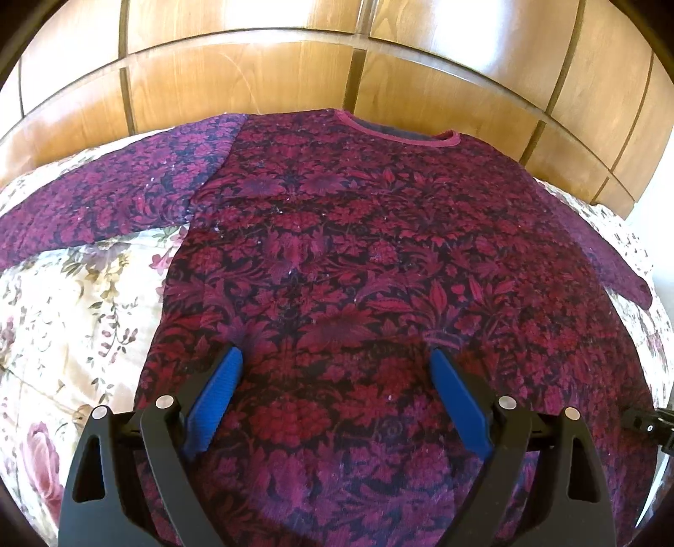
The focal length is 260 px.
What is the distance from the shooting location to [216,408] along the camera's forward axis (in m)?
0.079

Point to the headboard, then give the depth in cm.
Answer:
(253, 76), 31.2 cm

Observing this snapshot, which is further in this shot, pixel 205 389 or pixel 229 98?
pixel 229 98

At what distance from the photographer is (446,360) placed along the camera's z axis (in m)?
0.099

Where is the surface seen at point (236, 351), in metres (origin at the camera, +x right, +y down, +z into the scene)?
(-0.042, 0.029, 0.100)

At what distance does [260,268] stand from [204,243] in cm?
4.1

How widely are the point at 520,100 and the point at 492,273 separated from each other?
0.485 m

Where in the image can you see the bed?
(76, 295)

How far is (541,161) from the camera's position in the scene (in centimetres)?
44.7

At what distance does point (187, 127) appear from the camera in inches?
8.53

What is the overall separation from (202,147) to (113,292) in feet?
0.490

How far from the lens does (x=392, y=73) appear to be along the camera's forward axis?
0.324 m

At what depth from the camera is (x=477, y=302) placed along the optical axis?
0.139 m

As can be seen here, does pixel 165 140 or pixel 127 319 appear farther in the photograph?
pixel 165 140

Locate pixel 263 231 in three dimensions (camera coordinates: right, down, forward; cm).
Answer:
(-4.5, -3.0, 14.9)

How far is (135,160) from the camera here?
0.181 meters

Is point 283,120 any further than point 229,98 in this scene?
No

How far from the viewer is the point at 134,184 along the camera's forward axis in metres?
0.161

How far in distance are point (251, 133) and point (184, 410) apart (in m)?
0.252
